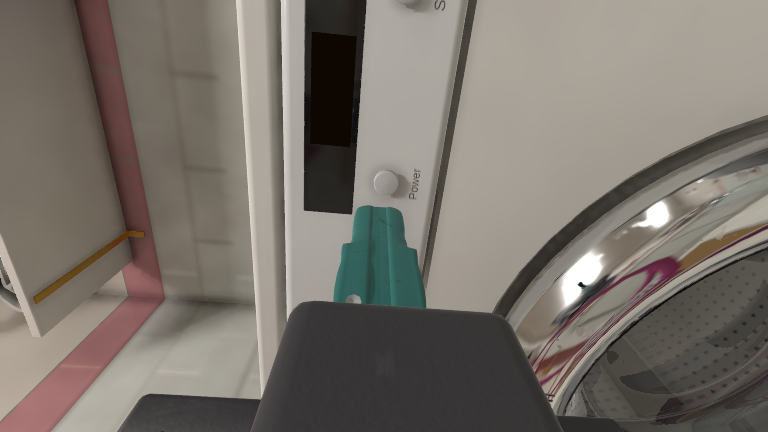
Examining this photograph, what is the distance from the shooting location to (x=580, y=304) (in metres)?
0.222

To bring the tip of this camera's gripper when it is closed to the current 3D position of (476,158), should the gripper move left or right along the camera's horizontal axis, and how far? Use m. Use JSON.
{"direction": "right", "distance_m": 0.061}

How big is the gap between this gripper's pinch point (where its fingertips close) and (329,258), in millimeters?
90

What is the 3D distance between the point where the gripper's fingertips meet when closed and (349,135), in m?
0.069

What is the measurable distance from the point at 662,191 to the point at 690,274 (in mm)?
50

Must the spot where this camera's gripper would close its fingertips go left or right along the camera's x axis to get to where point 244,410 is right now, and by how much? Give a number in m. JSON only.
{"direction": "left", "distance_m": 0.019}

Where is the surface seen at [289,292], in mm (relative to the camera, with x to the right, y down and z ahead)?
(-69, 56, 260)

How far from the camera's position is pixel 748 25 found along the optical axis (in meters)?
0.195

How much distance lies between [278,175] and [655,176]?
0.251 meters

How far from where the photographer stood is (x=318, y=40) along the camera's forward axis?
19.0 cm

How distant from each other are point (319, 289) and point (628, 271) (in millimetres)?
198

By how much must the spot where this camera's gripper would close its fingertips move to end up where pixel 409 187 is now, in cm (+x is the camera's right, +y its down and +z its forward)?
(1.9, -2.1, 5.8)

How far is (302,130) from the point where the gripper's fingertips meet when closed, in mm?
82

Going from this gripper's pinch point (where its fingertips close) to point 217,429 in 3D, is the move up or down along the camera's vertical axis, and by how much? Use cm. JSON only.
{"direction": "down", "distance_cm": 2.9}

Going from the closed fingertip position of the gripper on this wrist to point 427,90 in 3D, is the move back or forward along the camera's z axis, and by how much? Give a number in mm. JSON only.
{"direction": "forward", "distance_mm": 34}

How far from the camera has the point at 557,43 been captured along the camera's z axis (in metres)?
0.197

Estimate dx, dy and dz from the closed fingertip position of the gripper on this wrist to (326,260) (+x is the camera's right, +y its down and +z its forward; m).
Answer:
(-0.037, 0.028, 0.080)

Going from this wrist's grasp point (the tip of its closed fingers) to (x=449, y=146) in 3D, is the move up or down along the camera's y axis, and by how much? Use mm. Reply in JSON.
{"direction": "up", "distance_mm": 46}

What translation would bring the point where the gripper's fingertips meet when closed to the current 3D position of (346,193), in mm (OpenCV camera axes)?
(-21, -17, 58)

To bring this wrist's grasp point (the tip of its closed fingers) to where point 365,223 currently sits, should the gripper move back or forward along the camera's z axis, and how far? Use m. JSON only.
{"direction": "back", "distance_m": 0.023}
